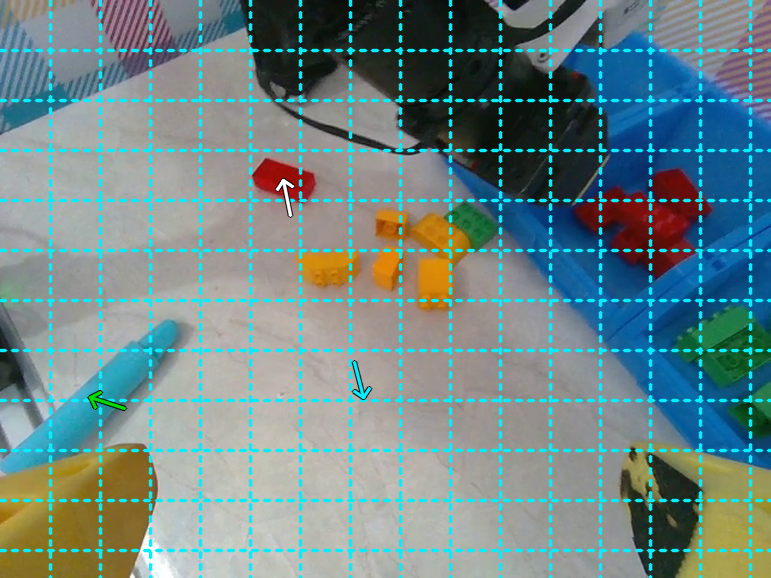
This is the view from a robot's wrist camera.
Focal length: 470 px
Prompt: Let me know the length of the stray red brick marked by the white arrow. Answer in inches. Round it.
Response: 3

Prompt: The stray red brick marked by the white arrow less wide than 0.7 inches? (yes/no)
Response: no

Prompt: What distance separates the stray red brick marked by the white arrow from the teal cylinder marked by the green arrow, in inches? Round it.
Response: 11

